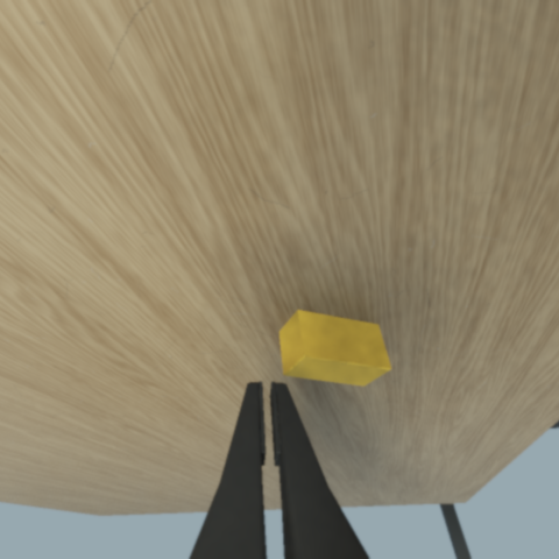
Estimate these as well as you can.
[request] Looking down the gripper's axis, how far ahead of the tips is the spot at (446, 8), in m? Just the number.
[reply] 0.022
[request] Tell me the gap between the fingertips and the spot at (49, 247). Give it in m. Just the number.
[reply] 0.101
[request] Horizontally speaking, is the block right of the tool tip? Write 1 for yes and 0 for no.
[reply] 1
[request] If I'm looking through this camera, how far away is the block, in m? Just the number.
[reply] 0.168
[request] Which way should the end effector shift to line up with the spot at (446, 8), left or right?
[reply] right
